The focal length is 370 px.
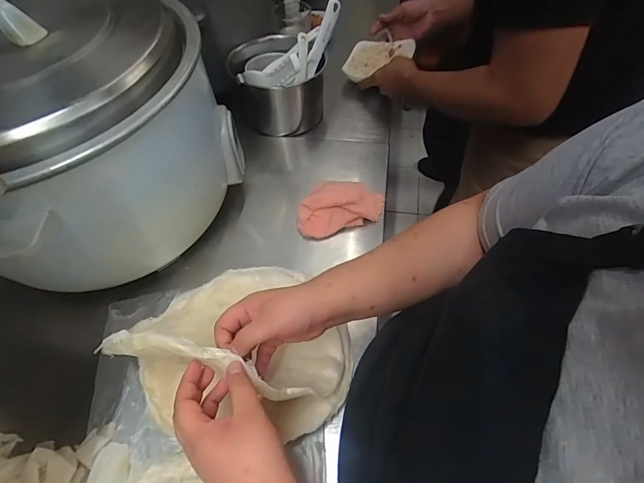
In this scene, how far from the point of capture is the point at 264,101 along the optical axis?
69.4cm

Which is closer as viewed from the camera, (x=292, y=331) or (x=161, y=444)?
(x=292, y=331)

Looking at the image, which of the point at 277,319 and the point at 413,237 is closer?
the point at 277,319

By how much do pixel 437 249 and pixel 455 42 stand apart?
82.7cm

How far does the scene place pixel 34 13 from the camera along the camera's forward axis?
1.311 ft

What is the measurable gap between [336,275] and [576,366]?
0.238 metres

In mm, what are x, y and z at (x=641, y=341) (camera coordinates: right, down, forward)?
(149, 47, 171)

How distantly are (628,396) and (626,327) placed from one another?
0.032m

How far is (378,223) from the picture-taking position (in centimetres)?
62.3

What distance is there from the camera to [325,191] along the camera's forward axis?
608mm

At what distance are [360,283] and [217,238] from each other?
321mm

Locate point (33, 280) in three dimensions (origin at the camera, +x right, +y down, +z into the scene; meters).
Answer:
(-0.392, 0.052, 0.497)

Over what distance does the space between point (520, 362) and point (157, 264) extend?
496 millimetres

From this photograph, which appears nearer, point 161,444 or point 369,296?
point 369,296

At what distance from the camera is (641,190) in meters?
0.197

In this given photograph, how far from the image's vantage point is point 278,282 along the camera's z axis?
21.38 inches

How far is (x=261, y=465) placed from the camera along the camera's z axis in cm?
28.6

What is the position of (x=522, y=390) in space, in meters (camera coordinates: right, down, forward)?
(0.116, 0.086, 0.212)

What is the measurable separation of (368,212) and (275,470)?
0.415 metres

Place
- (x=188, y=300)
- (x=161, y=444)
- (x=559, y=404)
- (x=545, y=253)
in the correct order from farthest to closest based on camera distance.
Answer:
(x=188, y=300) > (x=161, y=444) > (x=545, y=253) > (x=559, y=404)

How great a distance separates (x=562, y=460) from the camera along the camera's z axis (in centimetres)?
18.1

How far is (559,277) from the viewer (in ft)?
0.707

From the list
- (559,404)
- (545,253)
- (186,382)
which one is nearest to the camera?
(559,404)
